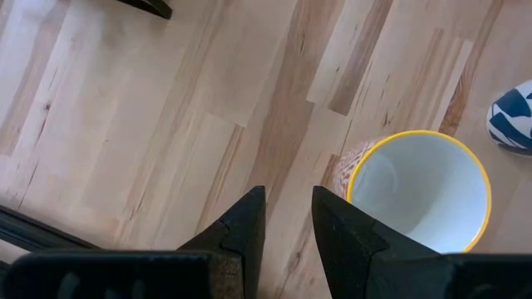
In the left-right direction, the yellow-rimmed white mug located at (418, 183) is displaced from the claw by 13.7 cm to the right.
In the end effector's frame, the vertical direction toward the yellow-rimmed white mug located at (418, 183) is down.
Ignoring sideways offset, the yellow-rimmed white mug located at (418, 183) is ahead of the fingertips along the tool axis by 14.0 cm.
